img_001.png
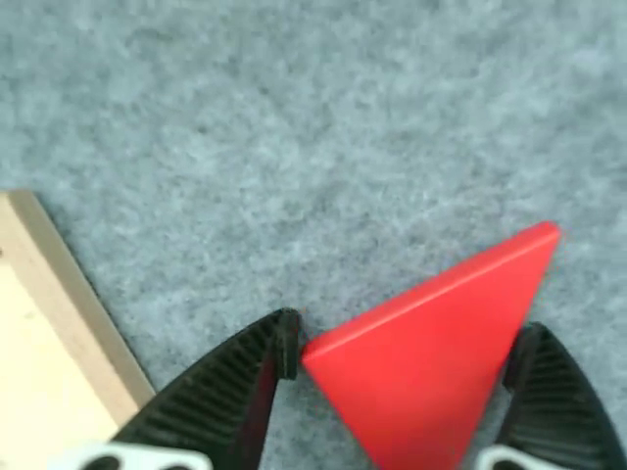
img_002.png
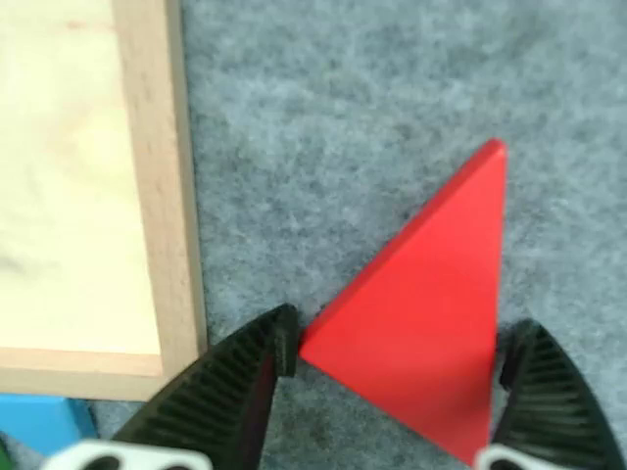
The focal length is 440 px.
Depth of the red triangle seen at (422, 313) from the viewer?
10.9 centimeters
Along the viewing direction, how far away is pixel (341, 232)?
10.9 centimeters
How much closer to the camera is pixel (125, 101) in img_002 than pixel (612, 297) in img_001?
2.8 centimeters
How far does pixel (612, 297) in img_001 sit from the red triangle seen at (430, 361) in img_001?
5.2 centimeters
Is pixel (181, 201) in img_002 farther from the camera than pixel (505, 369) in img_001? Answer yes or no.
No
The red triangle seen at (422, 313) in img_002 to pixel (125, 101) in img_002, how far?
8.2 centimeters
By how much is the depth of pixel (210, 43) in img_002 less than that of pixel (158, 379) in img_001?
4.4 centimeters
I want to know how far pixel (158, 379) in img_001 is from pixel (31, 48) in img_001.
9.8 centimeters
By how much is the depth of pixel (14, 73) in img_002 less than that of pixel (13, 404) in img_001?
4.6 centimeters
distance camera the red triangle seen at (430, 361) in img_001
12.0 centimeters
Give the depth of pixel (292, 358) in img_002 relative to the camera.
11.1 centimeters
